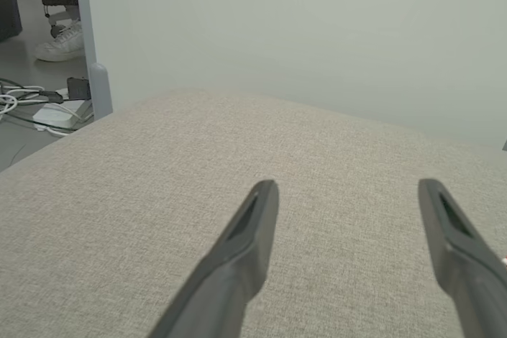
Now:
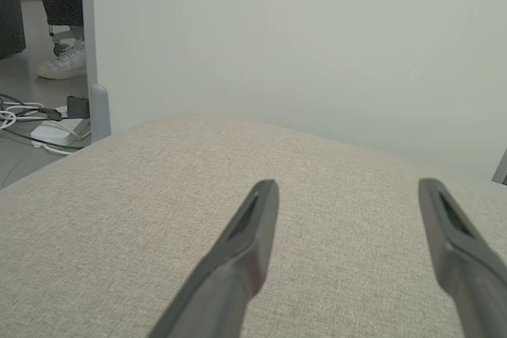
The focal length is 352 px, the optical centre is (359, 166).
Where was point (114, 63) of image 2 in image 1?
[112, 41]
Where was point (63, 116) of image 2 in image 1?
[64, 98]
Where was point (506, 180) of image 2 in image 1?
out of view
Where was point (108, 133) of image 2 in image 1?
[109, 111]
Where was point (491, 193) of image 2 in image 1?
[505, 163]
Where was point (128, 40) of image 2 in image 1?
[124, 16]
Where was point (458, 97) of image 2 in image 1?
[467, 65]
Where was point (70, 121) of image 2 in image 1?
[71, 103]
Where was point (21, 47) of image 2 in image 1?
[18, 29]
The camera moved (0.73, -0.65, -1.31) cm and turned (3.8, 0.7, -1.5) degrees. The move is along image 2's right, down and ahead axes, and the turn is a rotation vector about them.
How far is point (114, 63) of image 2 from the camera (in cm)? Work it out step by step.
Match in image 1: (112, 41)
Lens distortion: too large to triangulate
Estimated depth ≈ 78.5 cm
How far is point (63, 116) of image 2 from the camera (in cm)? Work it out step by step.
Match in image 1: (64, 98)
Lens distortion: too large to triangulate
Estimated depth ≈ 113.2 cm
